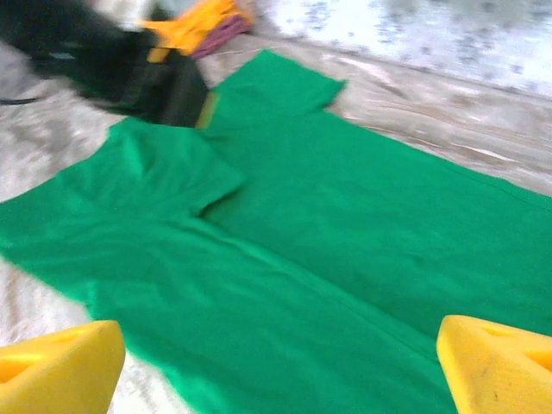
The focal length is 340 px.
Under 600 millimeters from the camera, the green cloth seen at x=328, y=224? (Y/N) Y
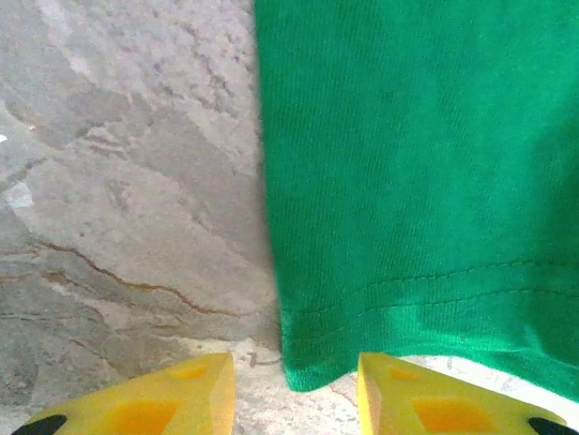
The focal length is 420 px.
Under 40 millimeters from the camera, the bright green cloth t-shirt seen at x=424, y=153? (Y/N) N
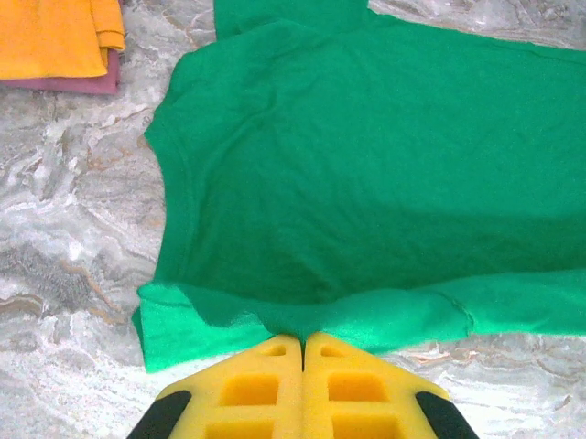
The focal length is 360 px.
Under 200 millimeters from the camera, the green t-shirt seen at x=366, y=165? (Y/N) N
